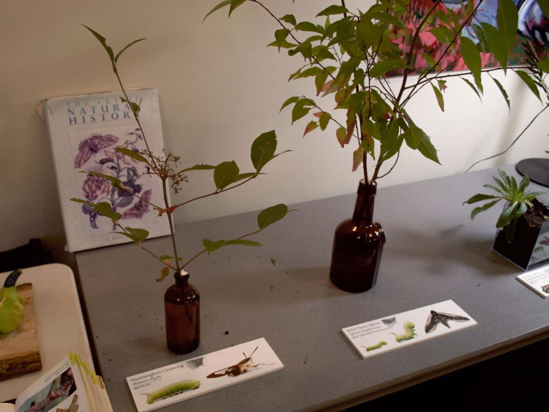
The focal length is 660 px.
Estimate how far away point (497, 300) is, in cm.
126.5
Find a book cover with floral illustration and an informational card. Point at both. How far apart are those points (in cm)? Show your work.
Book cover with floral illustration: at (98, 154), depth ≈ 134.6 cm
Informational card: at (201, 374), depth ≈ 108.5 cm
Gap in the image plane ≈ 44.0 cm
Depth gap = 134.6 - 108.5 = 26.1 cm
Straight-line distance = √(gap in the image plane² + depth gap²) = √(44.0² + 26.1²) = 51.2 cm
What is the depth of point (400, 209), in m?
1.586
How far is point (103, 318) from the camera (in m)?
1.204
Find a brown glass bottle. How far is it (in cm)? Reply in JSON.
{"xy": [358, 245], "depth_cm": 123.4}
